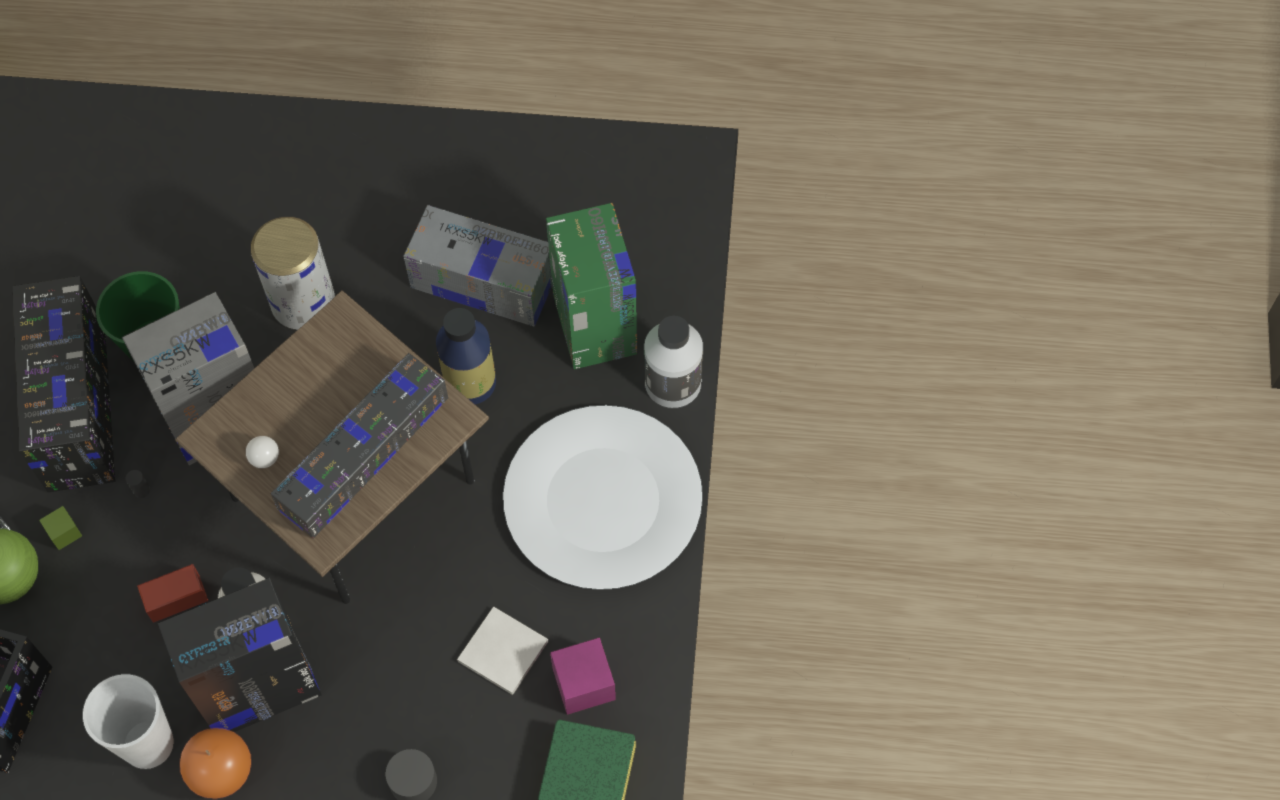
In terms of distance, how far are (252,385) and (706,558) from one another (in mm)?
956

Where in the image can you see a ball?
[262,452]

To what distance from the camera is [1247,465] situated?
2.754 m

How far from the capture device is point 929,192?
294.5 centimetres

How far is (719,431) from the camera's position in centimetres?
278.3

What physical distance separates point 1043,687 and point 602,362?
0.893 metres

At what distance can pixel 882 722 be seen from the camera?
2604 mm

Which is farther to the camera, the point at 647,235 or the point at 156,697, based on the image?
the point at 647,235

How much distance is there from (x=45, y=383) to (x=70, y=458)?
0.247ft

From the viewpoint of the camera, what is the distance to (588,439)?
2.013 m

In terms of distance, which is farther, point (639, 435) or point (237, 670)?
point (639, 435)

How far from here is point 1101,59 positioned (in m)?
3.042

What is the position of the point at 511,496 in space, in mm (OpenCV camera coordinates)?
(-125, 94, 1981)

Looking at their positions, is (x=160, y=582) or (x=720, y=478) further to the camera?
(x=720, y=478)

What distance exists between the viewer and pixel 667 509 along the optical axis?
1980mm

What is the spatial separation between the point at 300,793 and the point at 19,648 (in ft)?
0.939

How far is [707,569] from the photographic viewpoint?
269.6 cm

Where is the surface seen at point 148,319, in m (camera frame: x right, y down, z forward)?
(-0.502, -0.082, 2.076)
